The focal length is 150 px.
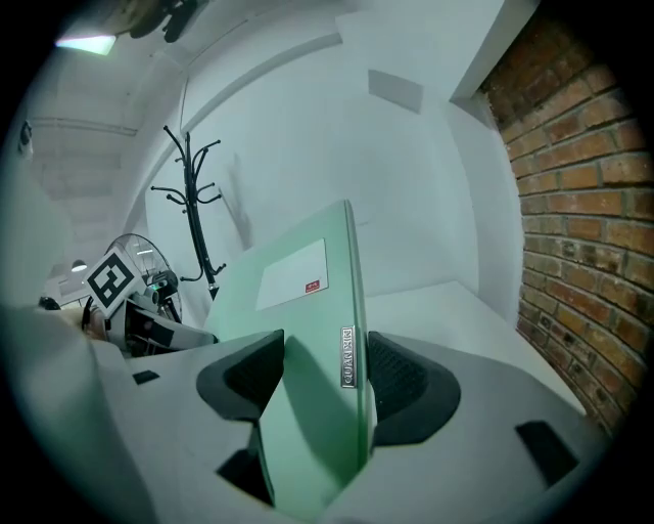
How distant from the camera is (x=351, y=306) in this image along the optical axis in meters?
0.096

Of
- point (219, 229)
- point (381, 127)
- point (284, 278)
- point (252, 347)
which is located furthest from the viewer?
point (219, 229)

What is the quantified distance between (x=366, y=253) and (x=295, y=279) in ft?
1.713

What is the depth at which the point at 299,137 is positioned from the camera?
1.898 ft

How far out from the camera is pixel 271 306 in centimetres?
12.0

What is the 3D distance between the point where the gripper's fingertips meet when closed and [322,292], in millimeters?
30

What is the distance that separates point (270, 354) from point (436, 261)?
65.8 cm

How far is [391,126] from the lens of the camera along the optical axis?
1.574 ft

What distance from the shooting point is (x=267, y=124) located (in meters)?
0.597

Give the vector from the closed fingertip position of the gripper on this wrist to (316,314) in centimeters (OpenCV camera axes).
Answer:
(-0.1, -1.5, -0.4)

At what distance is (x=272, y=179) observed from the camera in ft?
2.130

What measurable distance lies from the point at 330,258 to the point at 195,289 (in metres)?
1.351

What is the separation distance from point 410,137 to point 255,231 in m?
0.803

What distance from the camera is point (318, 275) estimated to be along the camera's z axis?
4.52 inches

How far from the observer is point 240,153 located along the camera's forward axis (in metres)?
0.662

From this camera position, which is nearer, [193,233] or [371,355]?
[371,355]

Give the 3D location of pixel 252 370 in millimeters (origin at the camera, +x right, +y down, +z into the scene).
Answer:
(-36, 54, 60)

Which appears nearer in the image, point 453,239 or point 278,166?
point 453,239

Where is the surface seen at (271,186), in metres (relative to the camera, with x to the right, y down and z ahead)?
(-0.260, -0.336, 0.657)

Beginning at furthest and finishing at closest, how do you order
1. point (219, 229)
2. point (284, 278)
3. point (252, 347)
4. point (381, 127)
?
point (219, 229) → point (381, 127) → point (284, 278) → point (252, 347)

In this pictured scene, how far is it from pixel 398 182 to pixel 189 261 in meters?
1.393

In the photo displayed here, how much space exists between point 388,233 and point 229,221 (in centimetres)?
80.6

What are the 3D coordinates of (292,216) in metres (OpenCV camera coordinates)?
(-0.152, -0.188, 0.659)

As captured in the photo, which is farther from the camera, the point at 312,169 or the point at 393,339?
the point at 312,169

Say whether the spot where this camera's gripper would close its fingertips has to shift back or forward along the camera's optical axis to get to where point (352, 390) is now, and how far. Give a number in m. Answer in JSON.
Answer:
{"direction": "back", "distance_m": 0.039}

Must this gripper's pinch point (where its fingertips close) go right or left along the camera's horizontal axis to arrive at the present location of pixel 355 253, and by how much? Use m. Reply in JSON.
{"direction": "right", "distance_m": 0.028}

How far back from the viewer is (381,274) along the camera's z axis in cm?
60.8
